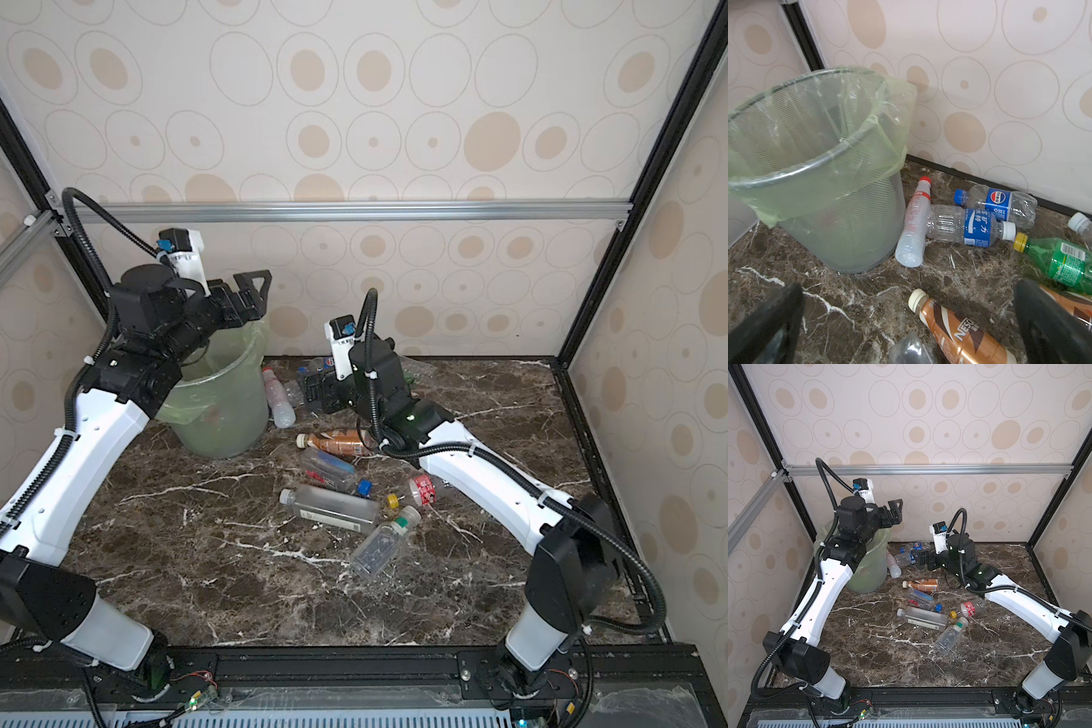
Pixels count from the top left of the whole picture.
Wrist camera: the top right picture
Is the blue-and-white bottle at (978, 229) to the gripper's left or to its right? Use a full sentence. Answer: The lateral correction needed for the blue-and-white bottle at (978, 229) is to the right.
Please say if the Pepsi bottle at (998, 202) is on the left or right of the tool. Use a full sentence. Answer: Compared with the jaws, the Pepsi bottle at (998, 202) is off to the right.
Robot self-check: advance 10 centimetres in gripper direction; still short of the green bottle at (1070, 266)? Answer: Yes
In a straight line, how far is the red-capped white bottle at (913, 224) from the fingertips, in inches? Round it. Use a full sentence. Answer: From the fingertips, the distance to the red-capped white bottle at (913, 224) comes to 13 inches.
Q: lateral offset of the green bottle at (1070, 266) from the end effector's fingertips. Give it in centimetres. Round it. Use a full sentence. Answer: In the left-right direction, the green bottle at (1070, 266) is displaced from the claw by 24 centimetres right.
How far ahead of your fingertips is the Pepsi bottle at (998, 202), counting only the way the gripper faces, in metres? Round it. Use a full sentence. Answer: Along the tool axis, the Pepsi bottle at (998, 202) sits beyond the tool tip by 0.28 metres.
